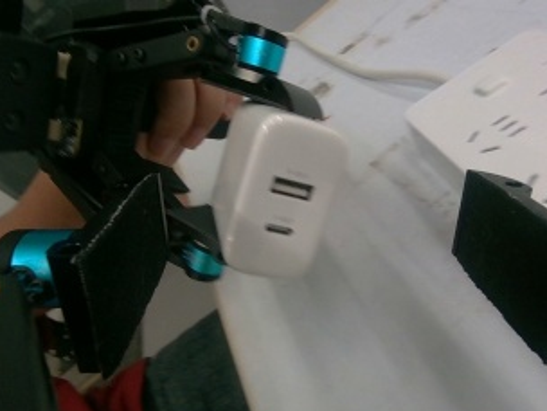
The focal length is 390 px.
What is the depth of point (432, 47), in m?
0.320
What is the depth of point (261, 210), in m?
0.131
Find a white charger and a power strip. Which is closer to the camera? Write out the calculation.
White charger: at (285, 157), depth ≈ 12.6 cm
Power strip: at (544, 118), depth ≈ 17.8 cm
Comparison: 12.6 < 17.8
Answer: white charger
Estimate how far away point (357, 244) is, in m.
0.233
